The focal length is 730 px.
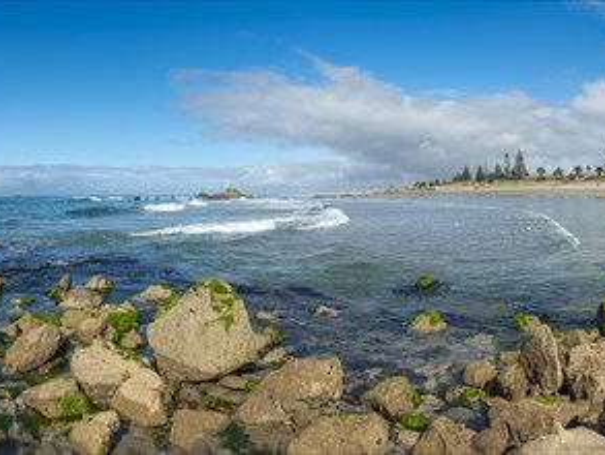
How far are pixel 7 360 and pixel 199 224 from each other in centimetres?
4459

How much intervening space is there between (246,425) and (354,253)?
2283cm

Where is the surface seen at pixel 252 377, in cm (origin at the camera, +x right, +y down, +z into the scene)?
(-78, 267, 1359)

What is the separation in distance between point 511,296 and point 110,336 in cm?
1037

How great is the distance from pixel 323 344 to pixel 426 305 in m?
4.59

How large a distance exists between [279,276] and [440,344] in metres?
12.3

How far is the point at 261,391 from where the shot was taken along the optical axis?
38.1ft

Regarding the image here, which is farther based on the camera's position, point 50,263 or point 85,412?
point 50,263

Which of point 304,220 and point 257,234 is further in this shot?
point 304,220

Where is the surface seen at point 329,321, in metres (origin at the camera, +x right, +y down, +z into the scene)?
(0.74, 2.33, 18.37)

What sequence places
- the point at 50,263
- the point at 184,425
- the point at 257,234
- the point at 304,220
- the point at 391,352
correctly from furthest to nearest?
the point at 304,220, the point at 257,234, the point at 50,263, the point at 391,352, the point at 184,425

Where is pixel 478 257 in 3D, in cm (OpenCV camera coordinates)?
(740, 128, 3002)

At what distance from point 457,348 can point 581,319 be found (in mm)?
4241

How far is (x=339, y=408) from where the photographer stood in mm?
11560

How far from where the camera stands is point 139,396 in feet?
37.8

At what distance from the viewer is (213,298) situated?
14.0 meters

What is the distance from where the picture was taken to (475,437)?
9025 millimetres

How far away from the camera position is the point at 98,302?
864 inches

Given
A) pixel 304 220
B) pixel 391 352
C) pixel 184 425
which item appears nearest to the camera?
pixel 184 425

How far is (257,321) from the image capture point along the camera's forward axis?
18.7m

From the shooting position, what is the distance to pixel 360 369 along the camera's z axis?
13.9 metres

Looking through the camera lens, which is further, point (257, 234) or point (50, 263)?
point (257, 234)

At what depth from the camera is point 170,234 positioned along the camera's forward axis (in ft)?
157
